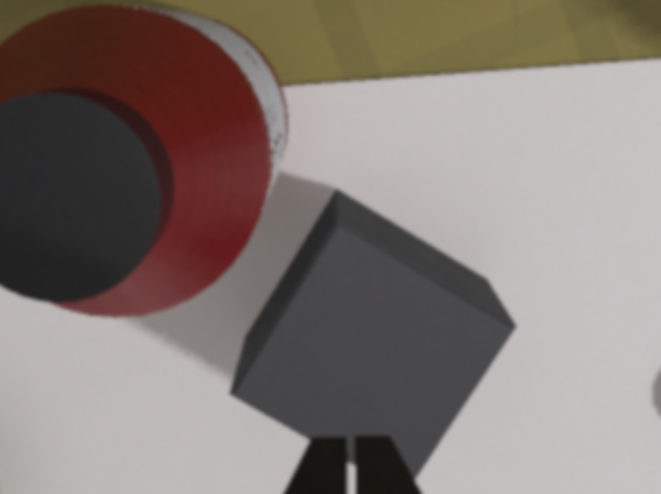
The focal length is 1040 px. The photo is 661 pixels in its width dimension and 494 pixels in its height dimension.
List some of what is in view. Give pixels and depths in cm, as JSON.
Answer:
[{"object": "bottle", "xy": [113, 163], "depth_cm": 14.5}, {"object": "block", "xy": [371, 336], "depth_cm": 22.9}]

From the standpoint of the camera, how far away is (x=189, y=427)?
11.14 inches

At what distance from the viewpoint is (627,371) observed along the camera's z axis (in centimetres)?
27.9

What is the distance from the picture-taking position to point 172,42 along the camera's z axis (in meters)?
0.173

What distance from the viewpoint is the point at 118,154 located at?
145 millimetres

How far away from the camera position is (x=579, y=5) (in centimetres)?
26.1
